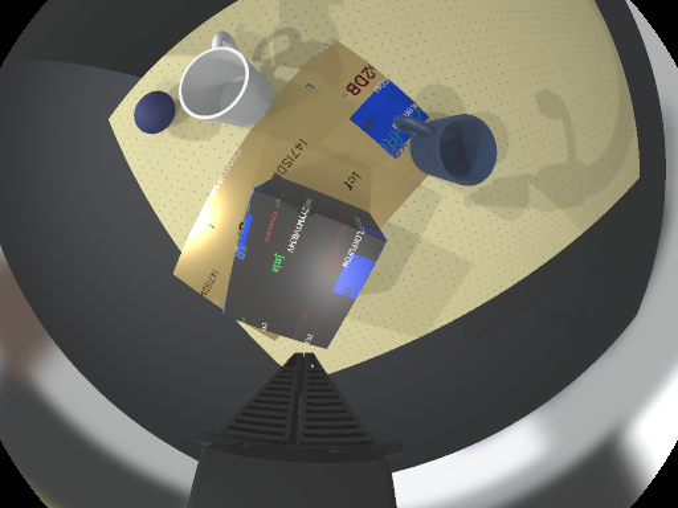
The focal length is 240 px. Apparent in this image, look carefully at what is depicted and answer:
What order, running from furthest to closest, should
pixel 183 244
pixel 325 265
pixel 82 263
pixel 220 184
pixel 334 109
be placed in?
pixel 82 263 > pixel 183 244 > pixel 220 184 > pixel 334 109 > pixel 325 265

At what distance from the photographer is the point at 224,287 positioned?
1.103 feet

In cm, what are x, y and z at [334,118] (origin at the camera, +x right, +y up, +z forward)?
(-0.5, 15.8, 24.9)

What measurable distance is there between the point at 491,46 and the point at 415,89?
0.16 meters

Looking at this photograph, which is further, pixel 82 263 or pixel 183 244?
pixel 82 263

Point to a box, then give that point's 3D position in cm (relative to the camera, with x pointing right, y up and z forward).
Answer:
[301, 262], at (-3.4, -0.8, 21.3)

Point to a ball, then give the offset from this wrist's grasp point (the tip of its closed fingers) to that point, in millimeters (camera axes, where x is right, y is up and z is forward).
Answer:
(154,113), offset (-192, 220, 56)

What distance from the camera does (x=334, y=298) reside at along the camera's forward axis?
0.23 m

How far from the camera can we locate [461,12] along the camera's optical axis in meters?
0.18

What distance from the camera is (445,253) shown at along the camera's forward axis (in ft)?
1.07

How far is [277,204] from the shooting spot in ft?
0.63

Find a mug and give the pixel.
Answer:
(457, 147)

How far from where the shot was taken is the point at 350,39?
0.21 m

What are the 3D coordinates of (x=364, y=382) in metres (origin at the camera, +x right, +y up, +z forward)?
(0.187, -0.935, 1.567)

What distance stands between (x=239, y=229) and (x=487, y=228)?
35.7cm

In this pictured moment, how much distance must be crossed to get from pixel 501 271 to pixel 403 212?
8.55 inches

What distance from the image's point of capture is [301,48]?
209 mm

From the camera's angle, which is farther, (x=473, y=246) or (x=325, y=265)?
(x=473, y=246)

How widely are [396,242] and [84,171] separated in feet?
6.01

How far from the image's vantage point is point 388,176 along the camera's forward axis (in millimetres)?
280
